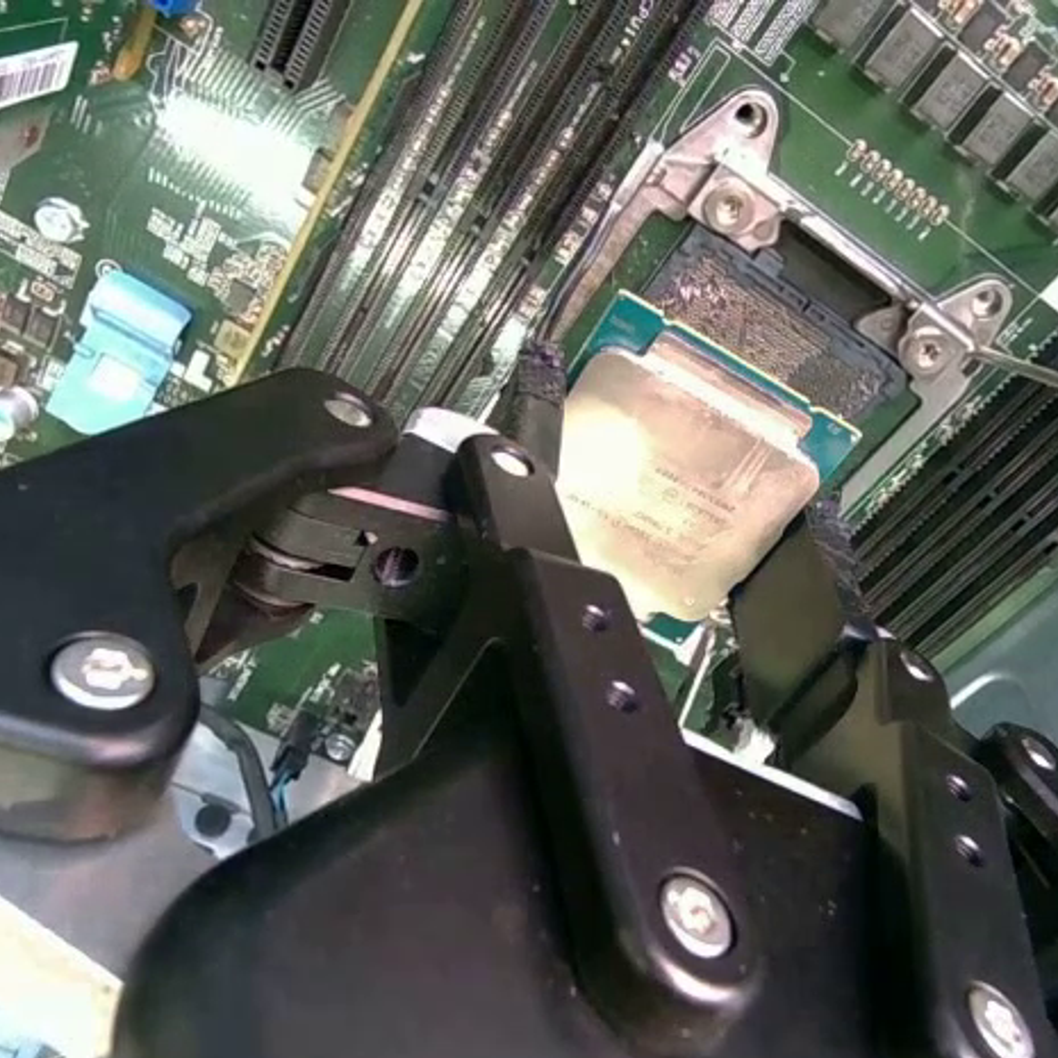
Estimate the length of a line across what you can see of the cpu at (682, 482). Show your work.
True span ≈ 4.2 cm
Endpoints: (565, 407), (774, 541)
Span in the image = √((774 - 565)² + (541 - 407)²) = 248 px
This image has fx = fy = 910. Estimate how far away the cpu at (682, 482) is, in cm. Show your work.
Depth = focal length · true span / span in the image = 910 · 4.2 / 248 = 15.4 cm
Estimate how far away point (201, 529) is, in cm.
7.9
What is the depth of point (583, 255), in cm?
16.2
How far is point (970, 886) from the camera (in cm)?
8.0
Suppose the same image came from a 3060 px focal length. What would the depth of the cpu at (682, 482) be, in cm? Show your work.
Depth = focal length · true span / span in the image = 3060 · 4.2 / 248 = 51.8 cm
